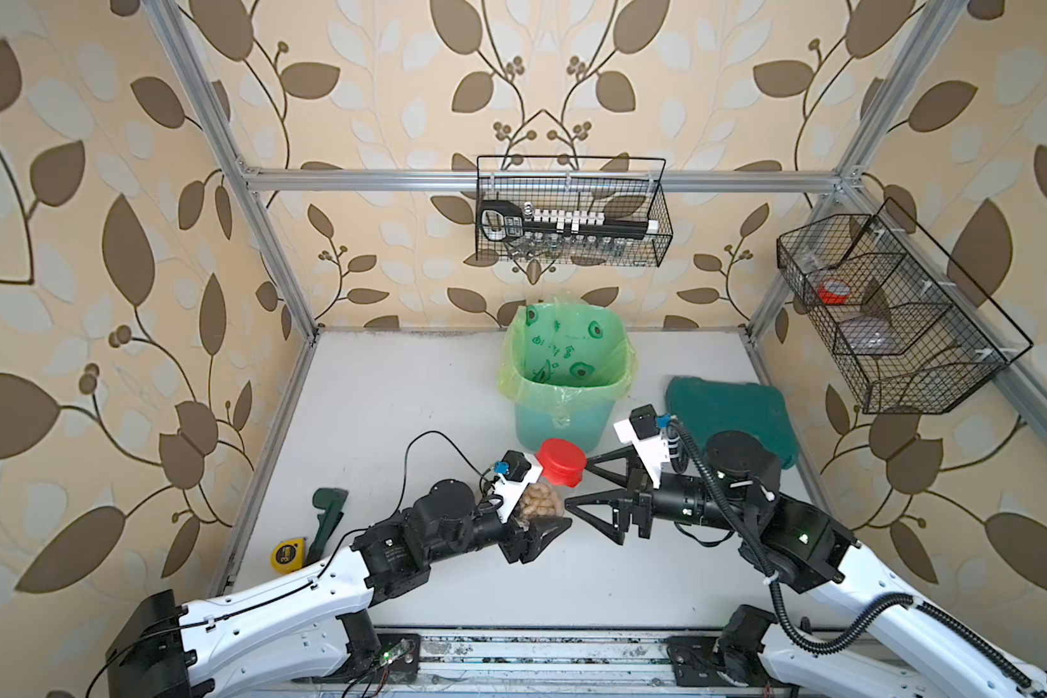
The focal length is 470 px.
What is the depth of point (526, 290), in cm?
116.4
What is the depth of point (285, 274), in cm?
110.9
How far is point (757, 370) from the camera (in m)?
1.159
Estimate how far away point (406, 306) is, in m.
1.206
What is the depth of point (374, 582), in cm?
52.2
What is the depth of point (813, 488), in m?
0.983
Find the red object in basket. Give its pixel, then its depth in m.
(830, 292), 0.817 m
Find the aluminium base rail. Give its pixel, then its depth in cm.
(645, 660), 76.1 cm
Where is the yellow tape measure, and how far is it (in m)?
(287, 554), 0.842 m
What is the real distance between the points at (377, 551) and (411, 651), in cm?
30.2
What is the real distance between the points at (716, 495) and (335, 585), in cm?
40.4
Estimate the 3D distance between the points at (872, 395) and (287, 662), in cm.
84.6
